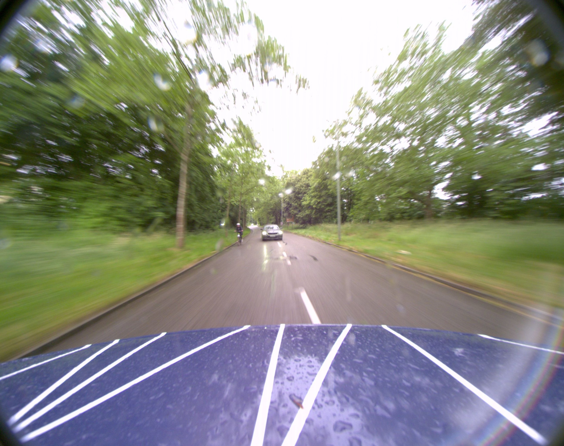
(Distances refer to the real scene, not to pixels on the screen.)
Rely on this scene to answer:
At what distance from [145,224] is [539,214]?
33.8m

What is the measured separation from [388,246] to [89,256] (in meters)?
13.4

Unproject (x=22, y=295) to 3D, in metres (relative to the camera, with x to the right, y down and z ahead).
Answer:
(-5.35, 1.44, 4.07)

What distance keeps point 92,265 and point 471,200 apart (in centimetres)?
3441

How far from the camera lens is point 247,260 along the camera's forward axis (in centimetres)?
917

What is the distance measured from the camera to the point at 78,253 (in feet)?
23.4

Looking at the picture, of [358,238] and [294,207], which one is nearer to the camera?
[358,238]

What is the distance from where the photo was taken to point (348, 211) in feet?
107

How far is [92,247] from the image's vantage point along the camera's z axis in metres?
8.01

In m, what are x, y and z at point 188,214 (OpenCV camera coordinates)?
(-8.31, -0.95, 17.37)

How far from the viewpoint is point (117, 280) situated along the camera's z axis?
538 centimetres

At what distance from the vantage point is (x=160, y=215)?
1301 cm

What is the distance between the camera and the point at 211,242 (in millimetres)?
14687

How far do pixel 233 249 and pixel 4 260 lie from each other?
31.7 feet

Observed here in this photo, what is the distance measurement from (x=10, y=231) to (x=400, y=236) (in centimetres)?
1937

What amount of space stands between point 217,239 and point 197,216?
12.6ft

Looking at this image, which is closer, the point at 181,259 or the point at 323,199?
the point at 181,259

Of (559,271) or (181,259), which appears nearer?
(559,271)

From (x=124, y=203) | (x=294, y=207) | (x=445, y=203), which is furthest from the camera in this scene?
(x=294, y=207)

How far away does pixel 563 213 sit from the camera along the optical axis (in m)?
16.1

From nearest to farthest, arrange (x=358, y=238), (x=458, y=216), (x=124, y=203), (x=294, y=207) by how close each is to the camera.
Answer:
(x=124, y=203) < (x=358, y=238) < (x=458, y=216) < (x=294, y=207)

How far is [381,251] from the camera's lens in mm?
9046

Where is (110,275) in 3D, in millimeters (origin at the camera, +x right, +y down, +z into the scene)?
(-4911, 1438, 5638)
